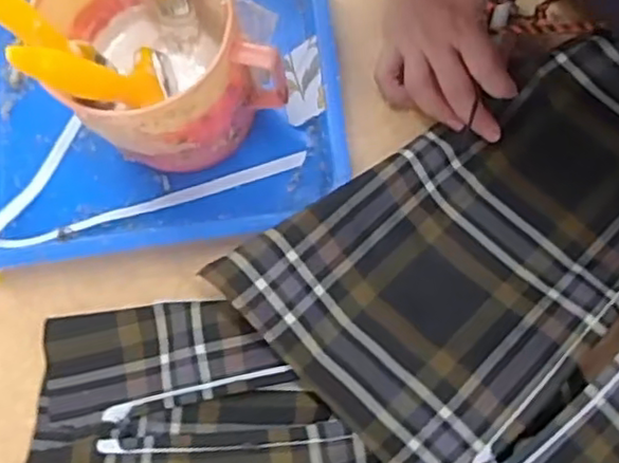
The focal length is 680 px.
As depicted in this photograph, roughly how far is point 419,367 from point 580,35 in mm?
263

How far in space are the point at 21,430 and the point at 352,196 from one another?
0.903 ft

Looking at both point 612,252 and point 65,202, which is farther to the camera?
point 65,202

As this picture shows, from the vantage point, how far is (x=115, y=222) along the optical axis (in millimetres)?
504

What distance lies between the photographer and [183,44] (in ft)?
1.581

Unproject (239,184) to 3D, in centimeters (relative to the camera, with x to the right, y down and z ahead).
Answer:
(-5.1, -3.5, 50.6)

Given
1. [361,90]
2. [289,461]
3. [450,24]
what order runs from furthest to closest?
[361,90], [450,24], [289,461]

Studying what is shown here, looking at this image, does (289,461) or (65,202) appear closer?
(289,461)

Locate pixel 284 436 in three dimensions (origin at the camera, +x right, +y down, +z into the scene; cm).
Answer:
(-1.6, 12.7, 42.6)

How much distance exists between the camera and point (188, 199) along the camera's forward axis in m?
0.508

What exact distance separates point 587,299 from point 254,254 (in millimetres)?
221

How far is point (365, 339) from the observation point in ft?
1.434

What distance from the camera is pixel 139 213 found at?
506 mm

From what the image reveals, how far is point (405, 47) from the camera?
1.619 ft

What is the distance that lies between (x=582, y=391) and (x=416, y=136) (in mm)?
205

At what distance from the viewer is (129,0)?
477 mm

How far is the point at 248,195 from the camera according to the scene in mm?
501

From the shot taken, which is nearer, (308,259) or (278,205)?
(308,259)

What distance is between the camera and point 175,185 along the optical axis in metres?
0.512

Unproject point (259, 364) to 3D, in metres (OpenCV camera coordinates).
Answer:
(-0.033, 0.088, 0.454)

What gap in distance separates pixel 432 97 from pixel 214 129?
0.152 m

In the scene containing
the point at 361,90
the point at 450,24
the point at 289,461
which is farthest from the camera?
the point at 361,90

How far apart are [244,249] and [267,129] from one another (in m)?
0.115
